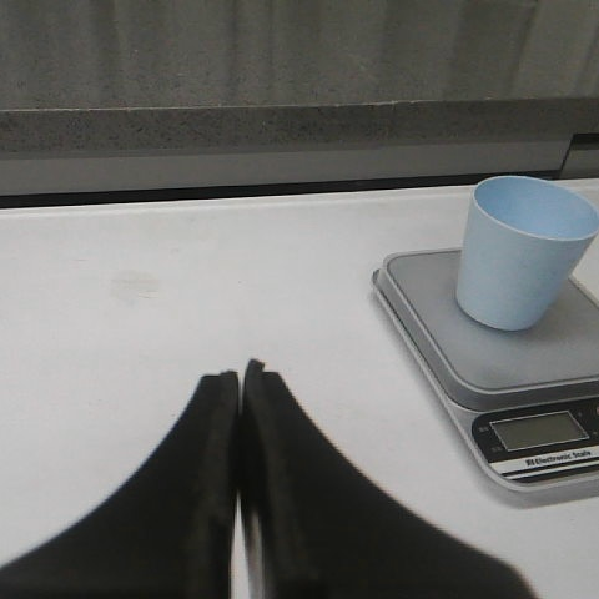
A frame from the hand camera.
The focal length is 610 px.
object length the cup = 4.0 in
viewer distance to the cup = 14.4 in
